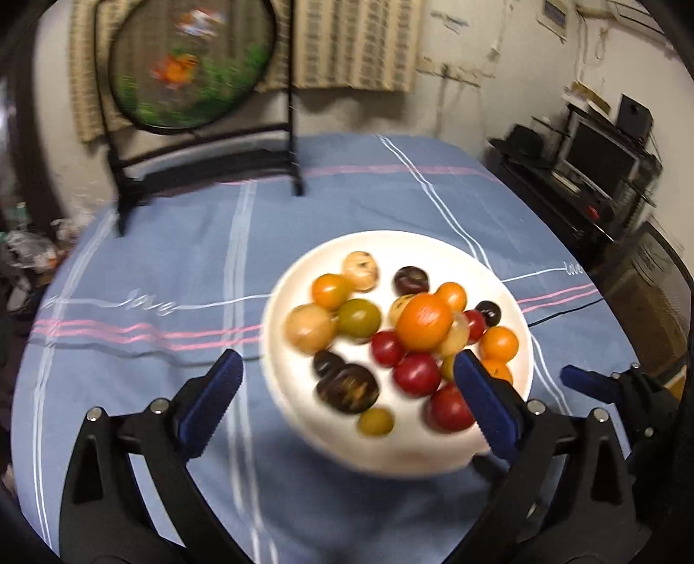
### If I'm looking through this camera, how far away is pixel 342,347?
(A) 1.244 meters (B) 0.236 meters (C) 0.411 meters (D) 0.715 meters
B

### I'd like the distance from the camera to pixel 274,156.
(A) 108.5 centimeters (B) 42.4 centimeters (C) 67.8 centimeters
B

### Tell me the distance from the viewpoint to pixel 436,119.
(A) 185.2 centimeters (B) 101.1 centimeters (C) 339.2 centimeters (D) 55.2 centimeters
B

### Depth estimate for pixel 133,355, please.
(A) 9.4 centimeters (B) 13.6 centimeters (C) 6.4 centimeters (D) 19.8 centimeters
D

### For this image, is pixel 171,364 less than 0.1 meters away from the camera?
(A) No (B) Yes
A

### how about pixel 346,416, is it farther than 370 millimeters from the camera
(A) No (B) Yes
A

